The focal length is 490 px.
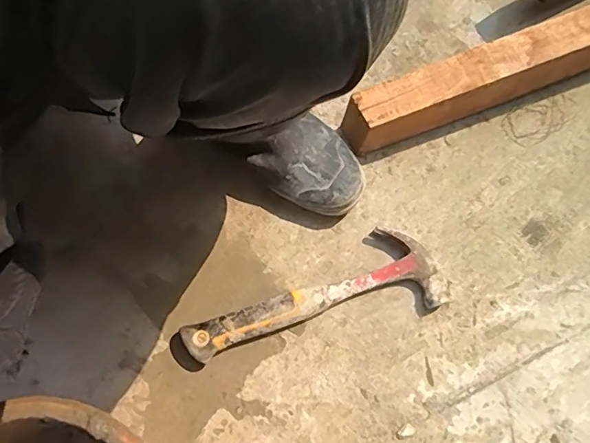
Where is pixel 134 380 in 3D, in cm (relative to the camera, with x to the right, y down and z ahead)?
(-16.4, 16.2, 50.6)

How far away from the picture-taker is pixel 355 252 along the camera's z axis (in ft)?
1.830

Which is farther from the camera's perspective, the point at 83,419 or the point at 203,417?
the point at 203,417

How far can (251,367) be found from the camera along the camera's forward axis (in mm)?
516

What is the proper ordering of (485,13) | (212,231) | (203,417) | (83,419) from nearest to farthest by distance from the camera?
(83,419)
(203,417)
(212,231)
(485,13)

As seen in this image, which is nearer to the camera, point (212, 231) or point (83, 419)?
point (83, 419)

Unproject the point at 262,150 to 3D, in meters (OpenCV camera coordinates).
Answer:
(-0.035, -0.076, 0.528)

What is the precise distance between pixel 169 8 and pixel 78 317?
1.482ft

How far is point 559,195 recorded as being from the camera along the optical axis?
1.925 ft

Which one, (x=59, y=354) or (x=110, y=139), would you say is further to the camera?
(x=110, y=139)

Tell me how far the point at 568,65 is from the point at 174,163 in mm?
475

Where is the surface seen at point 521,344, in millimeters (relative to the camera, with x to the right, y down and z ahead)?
(246, 133, 537)

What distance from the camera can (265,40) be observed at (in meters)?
0.153

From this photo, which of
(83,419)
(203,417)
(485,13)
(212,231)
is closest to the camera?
(83,419)

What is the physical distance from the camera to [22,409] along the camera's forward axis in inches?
13.79

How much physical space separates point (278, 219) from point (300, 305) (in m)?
0.105

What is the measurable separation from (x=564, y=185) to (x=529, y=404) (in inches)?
10.14

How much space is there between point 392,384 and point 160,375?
24.2cm

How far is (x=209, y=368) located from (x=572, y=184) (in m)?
0.471

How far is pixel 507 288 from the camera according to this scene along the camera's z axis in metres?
0.553

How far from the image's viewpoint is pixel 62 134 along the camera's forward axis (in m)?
0.575

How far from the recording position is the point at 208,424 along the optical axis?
49.8 cm

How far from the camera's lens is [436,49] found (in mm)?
641
